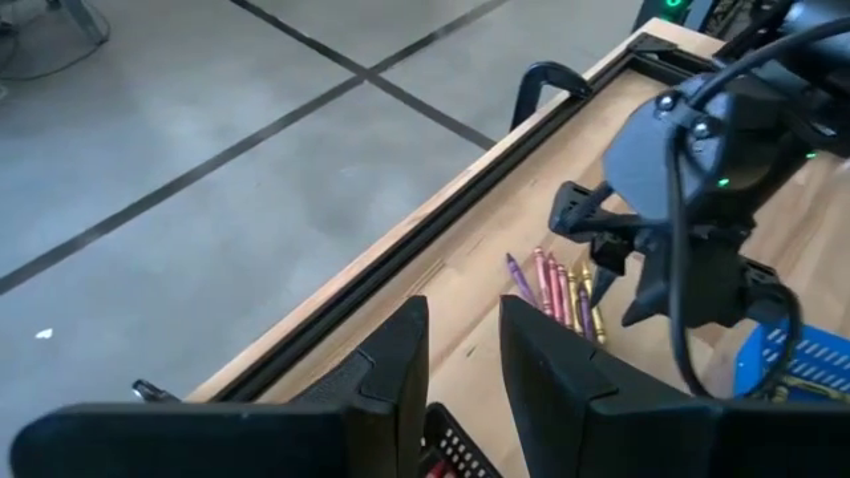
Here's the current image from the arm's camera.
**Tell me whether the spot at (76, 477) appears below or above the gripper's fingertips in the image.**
In the image, the spot at (76, 477) is below the gripper's fingertips.

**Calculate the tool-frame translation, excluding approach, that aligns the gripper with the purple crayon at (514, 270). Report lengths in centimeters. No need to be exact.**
Go 8 centimeters to the right and 12 centimeters down.

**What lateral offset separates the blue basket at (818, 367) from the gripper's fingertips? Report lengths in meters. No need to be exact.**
0.32 meters to the right.

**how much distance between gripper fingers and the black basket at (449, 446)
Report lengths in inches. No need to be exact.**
The black basket at (449, 446) is 9 inches away.

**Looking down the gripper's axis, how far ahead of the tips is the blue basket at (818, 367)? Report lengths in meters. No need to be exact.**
I'd say 0.21 meters.

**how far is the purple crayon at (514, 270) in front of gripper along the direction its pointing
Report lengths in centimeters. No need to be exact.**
Approximately 31 centimeters.

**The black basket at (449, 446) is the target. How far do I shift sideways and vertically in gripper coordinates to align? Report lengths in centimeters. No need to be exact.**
The alignment correction needed for the black basket at (449, 446) in the gripper's own frame is 1 centimeter to the right and 19 centimeters down.

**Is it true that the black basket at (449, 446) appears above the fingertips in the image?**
No.

